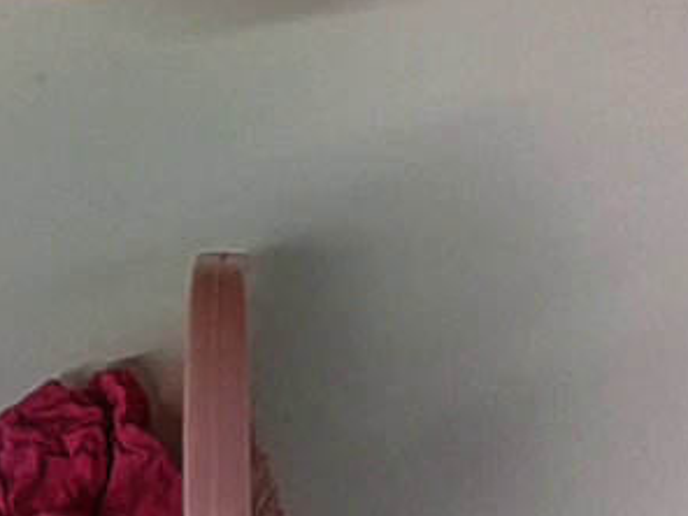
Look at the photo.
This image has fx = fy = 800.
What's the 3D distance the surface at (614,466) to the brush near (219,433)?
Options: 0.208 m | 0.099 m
0.208 m
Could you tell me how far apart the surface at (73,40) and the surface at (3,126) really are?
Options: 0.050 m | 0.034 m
0.034 m
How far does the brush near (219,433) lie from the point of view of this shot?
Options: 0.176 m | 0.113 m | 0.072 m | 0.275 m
0.113 m
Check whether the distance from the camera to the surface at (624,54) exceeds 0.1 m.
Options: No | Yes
Yes
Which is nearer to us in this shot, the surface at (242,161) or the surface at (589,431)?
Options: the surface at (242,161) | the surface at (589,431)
the surface at (242,161)
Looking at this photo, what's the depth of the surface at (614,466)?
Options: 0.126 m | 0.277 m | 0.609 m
0.277 m
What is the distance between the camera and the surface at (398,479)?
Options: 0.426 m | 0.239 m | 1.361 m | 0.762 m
0.239 m
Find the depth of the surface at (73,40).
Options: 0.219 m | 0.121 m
0.219 m
